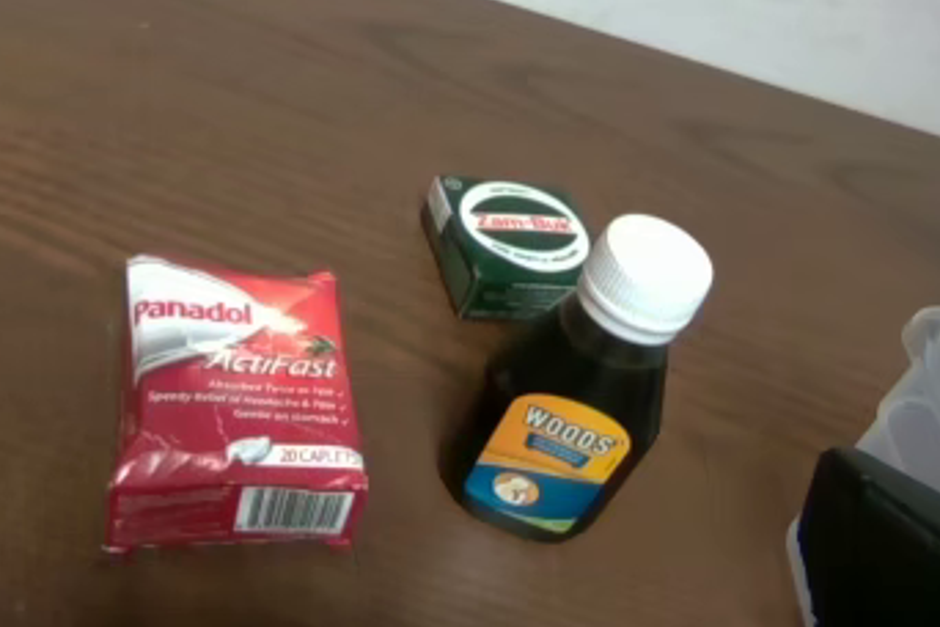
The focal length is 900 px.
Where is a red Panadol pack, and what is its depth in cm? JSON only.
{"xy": [237, 471], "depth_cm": 23.8}
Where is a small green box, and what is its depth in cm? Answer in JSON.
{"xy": [507, 232], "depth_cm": 36.1}
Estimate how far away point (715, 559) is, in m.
0.294
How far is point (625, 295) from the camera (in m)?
0.226
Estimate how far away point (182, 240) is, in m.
0.354
